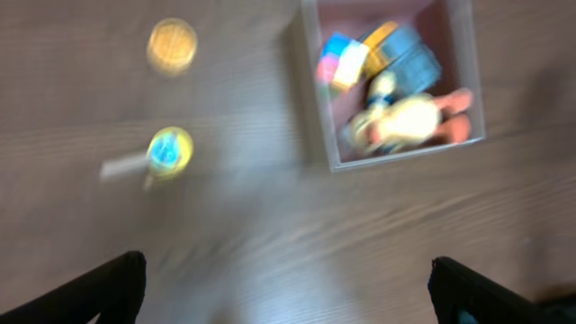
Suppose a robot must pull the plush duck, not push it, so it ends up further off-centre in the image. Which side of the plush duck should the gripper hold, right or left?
right
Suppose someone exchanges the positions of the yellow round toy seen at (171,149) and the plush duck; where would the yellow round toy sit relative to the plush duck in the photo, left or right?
right
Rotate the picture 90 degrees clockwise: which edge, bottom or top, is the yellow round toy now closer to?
top
